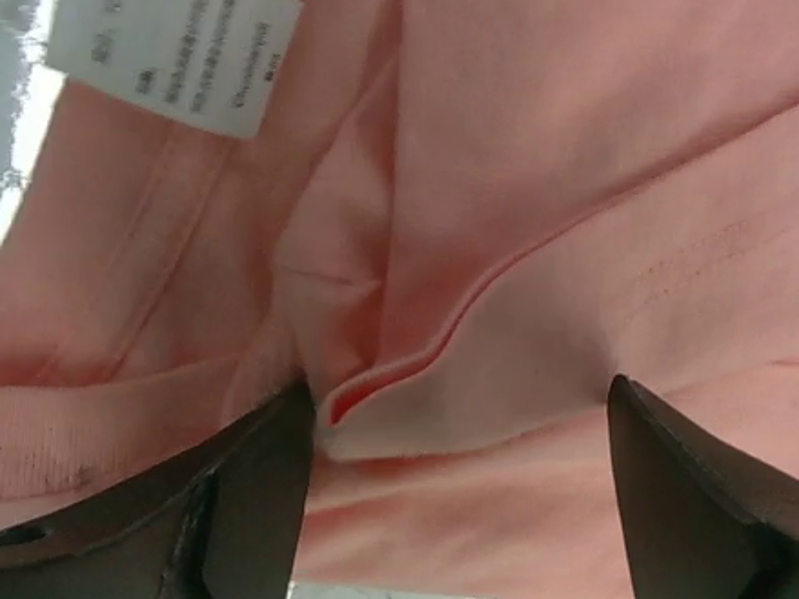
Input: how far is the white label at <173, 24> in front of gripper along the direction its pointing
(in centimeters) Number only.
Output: 3.6
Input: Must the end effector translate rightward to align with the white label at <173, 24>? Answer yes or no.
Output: No.
